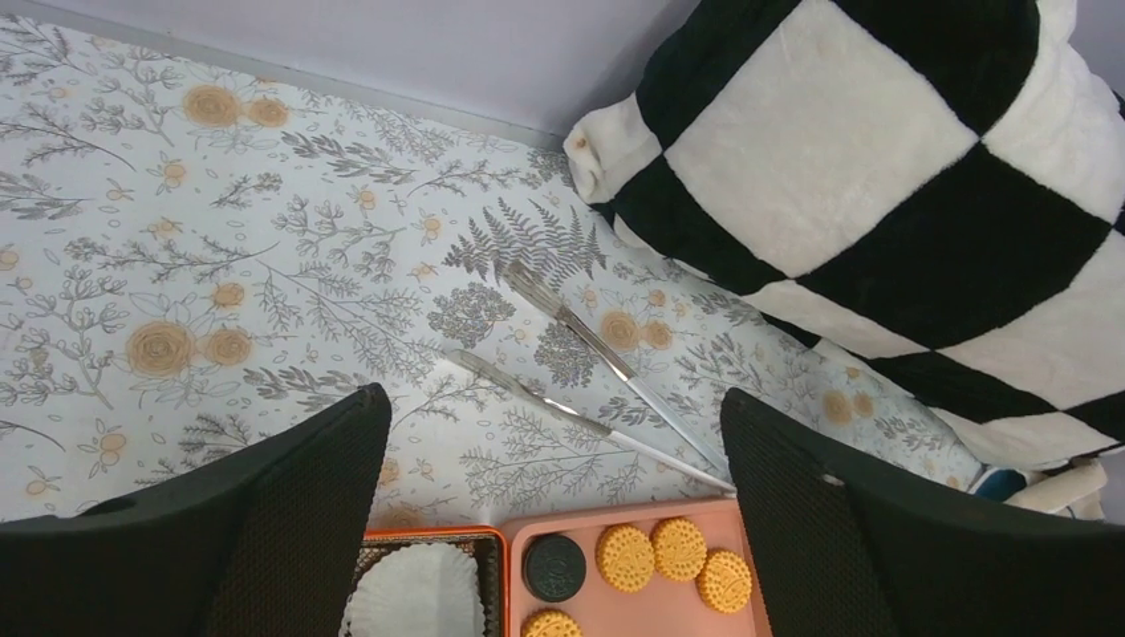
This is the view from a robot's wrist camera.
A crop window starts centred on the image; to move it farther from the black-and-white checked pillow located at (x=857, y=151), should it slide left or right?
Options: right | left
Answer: left
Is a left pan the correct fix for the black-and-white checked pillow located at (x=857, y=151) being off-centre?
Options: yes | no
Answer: no
